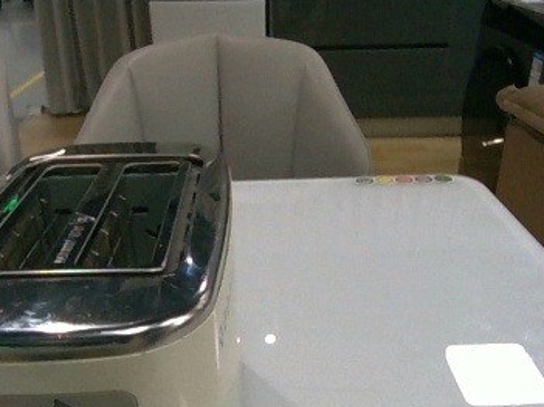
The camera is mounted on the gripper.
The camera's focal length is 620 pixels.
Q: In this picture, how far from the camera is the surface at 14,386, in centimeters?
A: 24.0 centimeters from the camera.
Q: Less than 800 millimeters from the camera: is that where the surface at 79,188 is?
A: yes
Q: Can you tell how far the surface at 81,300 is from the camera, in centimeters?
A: Depth: 25.6 centimeters.
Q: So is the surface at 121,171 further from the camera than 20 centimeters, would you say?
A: yes
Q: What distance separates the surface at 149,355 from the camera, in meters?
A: 0.244 meters.
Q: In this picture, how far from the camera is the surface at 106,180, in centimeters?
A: Maybe 40.8 centimeters.
